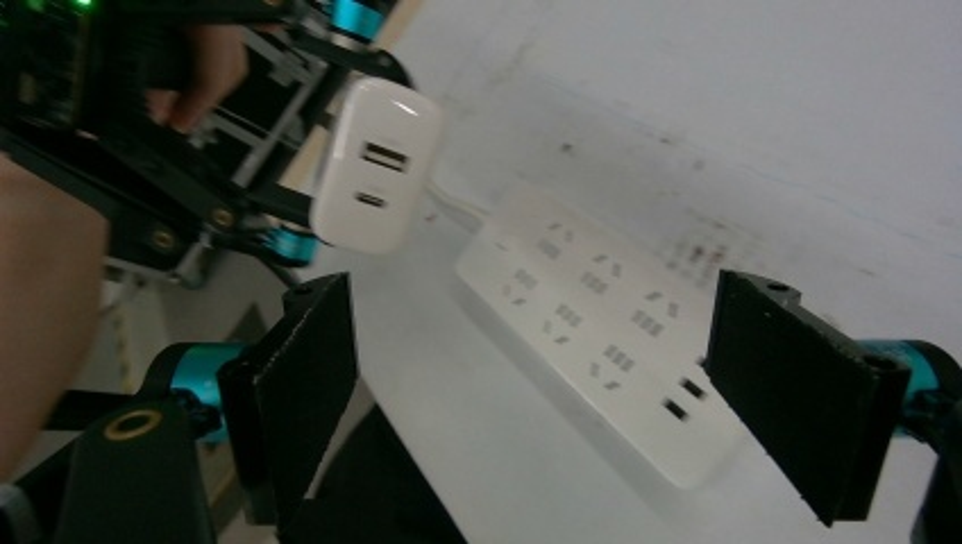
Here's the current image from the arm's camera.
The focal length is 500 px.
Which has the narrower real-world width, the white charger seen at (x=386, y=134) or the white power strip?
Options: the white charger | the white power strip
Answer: the white charger
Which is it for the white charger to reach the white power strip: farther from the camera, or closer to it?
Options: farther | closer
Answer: farther
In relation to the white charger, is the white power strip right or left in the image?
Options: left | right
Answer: right
